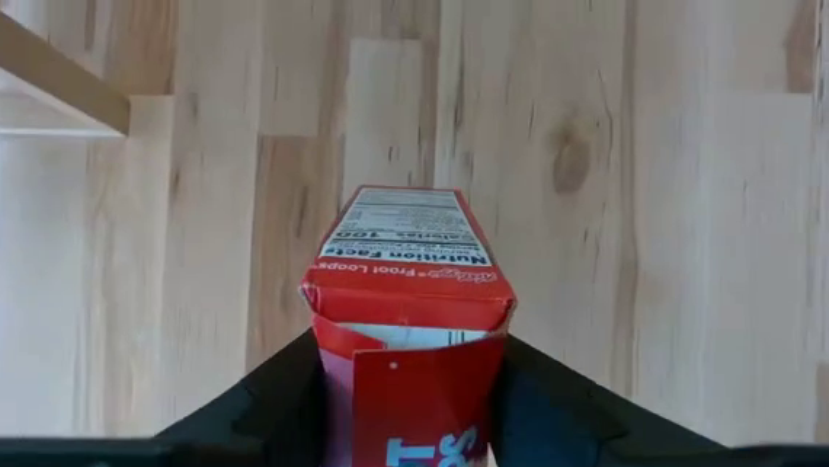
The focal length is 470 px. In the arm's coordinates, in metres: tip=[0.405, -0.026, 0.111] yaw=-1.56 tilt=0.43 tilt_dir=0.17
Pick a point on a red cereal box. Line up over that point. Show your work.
Red cereal box: at (407, 291)
Going straight down, the gripper lands at: (410, 347)
Error right in the picture ≈ -0.001 m
Error up in the picture ≈ 0.012 m
Picture right, in the arm's axes = (cos(yaw), sin(yaw)) = (cos(-1.56), sin(-1.56)) = (0.011, -1.000)
Picture up, in the arm's axes = (-sin(yaw), cos(yaw)) = (1.000, 0.011)
Move = error right × picture right + error up × picture up = -0.001 × (0.011, -1.000) + 0.012 × (1.000, 0.011) = (0.012, 0.001) m
New position = tip + move = (0.405, -0.026) + (0.012, 0.001) = (0.417, -0.025) m
Length of the move = √(0.012² + 0.001²) = 0.012 m
Lined up already (within 0.02 m)? 0.012 < 0.02, so yes
